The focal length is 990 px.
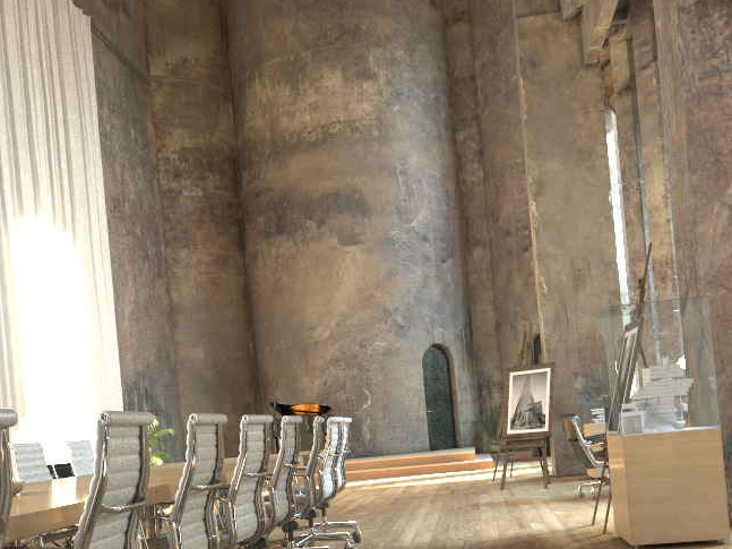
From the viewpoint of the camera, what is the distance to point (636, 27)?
13897 mm

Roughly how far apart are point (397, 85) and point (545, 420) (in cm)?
1148

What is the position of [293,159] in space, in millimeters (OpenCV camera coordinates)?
(-1556, -2416, 21843)

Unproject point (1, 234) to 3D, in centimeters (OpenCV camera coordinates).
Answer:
(-496, -54, 1360)

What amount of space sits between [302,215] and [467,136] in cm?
442

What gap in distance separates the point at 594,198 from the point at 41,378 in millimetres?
8242

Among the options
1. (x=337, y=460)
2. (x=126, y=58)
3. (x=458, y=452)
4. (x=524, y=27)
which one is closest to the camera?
(x=337, y=460)

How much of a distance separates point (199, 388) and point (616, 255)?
1066 cm

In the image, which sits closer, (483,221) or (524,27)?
(524,27)

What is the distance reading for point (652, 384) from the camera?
94.2 ft

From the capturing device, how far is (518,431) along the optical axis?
12.4 metres

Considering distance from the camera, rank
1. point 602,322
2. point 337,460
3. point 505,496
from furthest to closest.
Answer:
point 602,322
point 505,496
point 337,460

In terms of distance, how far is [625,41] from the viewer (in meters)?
15.6

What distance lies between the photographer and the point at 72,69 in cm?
1736

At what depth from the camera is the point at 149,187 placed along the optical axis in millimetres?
21411

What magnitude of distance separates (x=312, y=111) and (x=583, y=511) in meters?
14.4

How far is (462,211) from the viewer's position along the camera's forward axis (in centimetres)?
2312

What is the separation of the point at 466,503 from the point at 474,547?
393cm

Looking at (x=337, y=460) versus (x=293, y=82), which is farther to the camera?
(x=293, y=82)

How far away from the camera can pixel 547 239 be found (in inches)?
566

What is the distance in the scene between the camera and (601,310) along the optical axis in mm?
14147

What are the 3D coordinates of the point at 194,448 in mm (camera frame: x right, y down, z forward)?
(-625, 628, 3549)

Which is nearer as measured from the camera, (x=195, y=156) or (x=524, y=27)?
(x=524, y=27)
